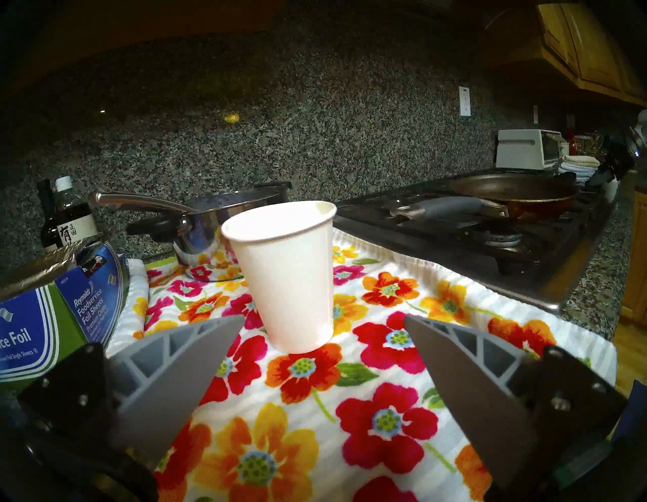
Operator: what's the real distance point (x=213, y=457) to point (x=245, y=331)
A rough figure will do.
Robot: 5 inches.
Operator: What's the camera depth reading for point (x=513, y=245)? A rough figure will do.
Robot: 11 inches.
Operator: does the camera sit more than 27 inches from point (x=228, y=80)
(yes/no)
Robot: No.
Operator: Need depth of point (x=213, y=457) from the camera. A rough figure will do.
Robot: 4 inches.
